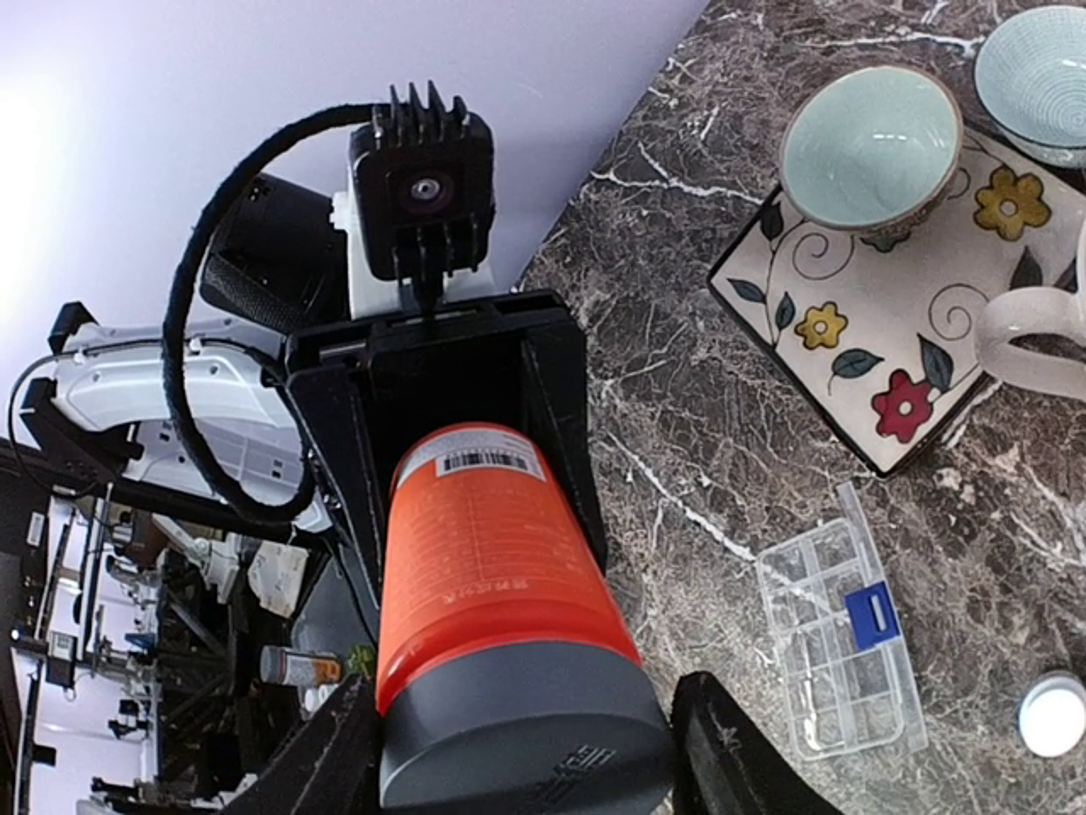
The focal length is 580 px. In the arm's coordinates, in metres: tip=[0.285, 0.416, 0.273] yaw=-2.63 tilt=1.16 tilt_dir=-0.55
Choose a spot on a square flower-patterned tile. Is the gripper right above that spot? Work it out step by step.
Square flower-patterned tile: at (866, 321)
Going straight down, the gripper lands at: (529, 704)
Error right in the picture ≈ 0.026 m
Error up in the picture ≈ 0.192 m
Picture right, in the arm's axes = (cos(yaw), sin(yaw)) = (cos(-2.63), sin(-2.63)) = (-0.872, -0.490)
Picture up, in the arm's axes = (-sin(yaw), cos(yaw)) = (0.490, -0.872)
Move = error right * picture right + error up * picture up = 0.026 * (-0.872, -0.490) + 0.192 * (0.490, -0.872) = (0.071, -0.180) m
New position = tip + move = (0.285, 0.416) + (0.071, -0.180) = (0.356, 0.236) m
Length of the move = sqrt(0.071^2 + (-0.180)^2) = 0.193 m
Lined up (within 0.02 m)? 0.193 >= 0.02, so no
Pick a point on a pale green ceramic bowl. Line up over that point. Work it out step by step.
Pale green ceramic bowl: at (873, 145)
Going straight down, the gripper lands at: (529, 704)
Error right in the picture ≈ 0.083 m
Error up in the picture ≈ 0.283 m
Picture right, in the arm's axes = (cos(yaw), sin(yaw)) = (cos(-2.63), sin(-2.63)) = (-0.872, -0.490)
Picture up, in the arm's axes = (-sin(yaw), cos(yaw)) = (0.490, -0.872)
Move = error right * picture right + error up * picture up = 0.083 * (-0.872, -0.490) + 0.283 * (0.490, -0.872) = (0.066, -0.287) m
New position = tip + move = (0.285, 0.416) + (0.066, -0.287) = (0.351, 0.129) m
Length of the move = sqrt(0.066^2 + (-0.287)^2) = 0.294 m
Lined up before moving (within 0.02 m)? 0.294 >= 0.02, so no
